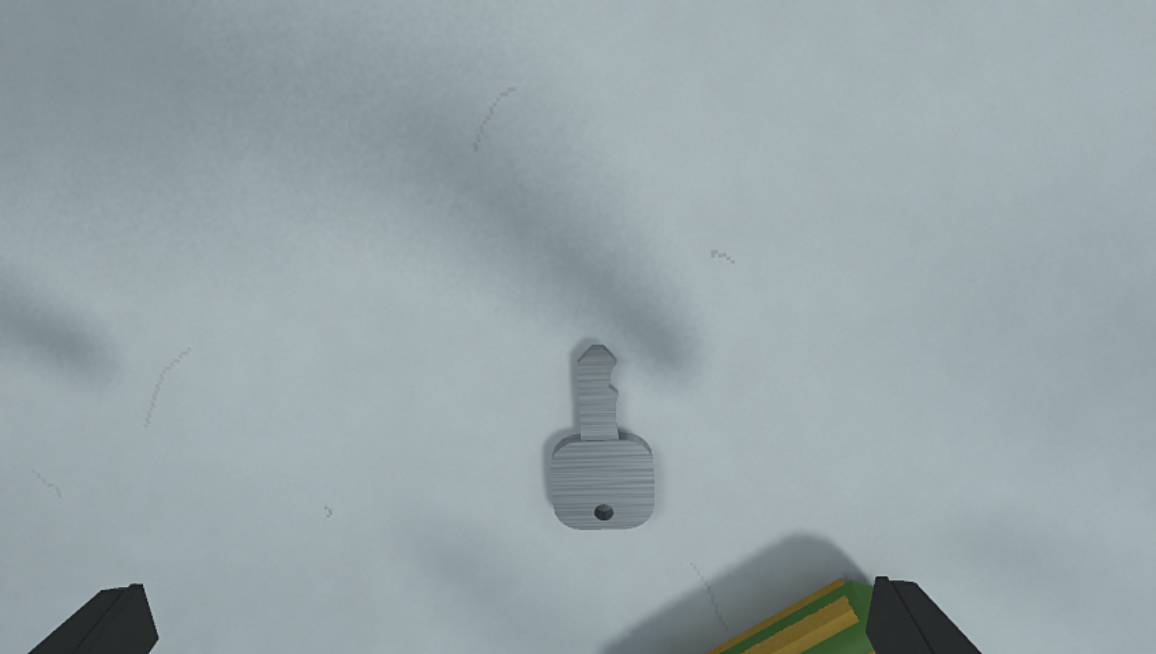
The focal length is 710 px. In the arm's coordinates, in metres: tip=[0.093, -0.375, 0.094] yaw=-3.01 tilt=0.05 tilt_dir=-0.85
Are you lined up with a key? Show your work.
Key: at (601, 458)
Spot straight below the gripper: (536, 447)
Error right in the picture ≈ 0.013 m
Error up in the picture ≈ -0.001 m
Picture right, in the arm's axes = (cos(yaw), sin(yaw)) = (cos(-3.01), sin(-3.01)) = (-0.991, -0.131)
Picture up, in the arm's axes = (-sin(yaw), cos(yaw)) = (0.131, -0.991)
Move = error right × picture right + error up × picture up = 0.013 × (-0.991, -0.131) + (-0.001) × (0.131, -0.991) = (-0.013, -0.001) m
Goal = tip + move = (0.093, -0.375) + (-0.013, -0.001) = (0.080, -0.376) m
Distance to move = √((-0.013)² + (-0.001)²) = 0.013 m
Lined up (within 0.02 m)? 0.013 < 0.02, so yes
